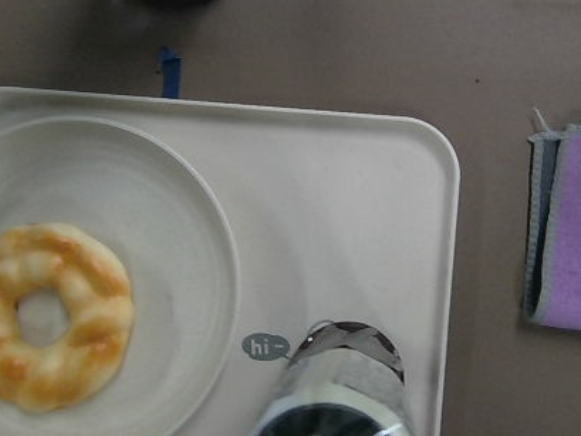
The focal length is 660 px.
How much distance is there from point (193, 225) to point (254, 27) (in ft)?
0.42

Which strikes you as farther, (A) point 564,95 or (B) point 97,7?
(B) point 97,7

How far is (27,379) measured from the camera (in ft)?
1.24

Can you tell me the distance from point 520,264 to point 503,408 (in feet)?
0.28

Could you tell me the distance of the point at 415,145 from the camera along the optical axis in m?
0.39

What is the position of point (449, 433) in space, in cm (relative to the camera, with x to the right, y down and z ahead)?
(9.3, 12.6, 38.2)

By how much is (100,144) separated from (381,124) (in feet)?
0.55

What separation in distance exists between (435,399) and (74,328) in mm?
209

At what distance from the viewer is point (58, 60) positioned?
0.42 meters

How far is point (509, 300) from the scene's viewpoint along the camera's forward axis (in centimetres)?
38.1

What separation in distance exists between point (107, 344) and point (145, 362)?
32mm

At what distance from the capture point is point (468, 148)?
0.39m

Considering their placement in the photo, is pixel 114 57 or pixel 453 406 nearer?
pixel 453 406

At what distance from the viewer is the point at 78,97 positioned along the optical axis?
0.41m

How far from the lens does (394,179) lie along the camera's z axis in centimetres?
39.0

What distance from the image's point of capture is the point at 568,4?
15.11 inches

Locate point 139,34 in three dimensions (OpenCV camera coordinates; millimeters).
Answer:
(-93, -114, 411)

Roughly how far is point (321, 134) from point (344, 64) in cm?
4.5

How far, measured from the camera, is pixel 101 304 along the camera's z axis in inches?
14.68

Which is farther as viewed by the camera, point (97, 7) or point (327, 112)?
point (97, 7)

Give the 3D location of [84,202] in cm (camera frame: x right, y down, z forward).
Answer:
(-12.3, -1.0, 40.4)
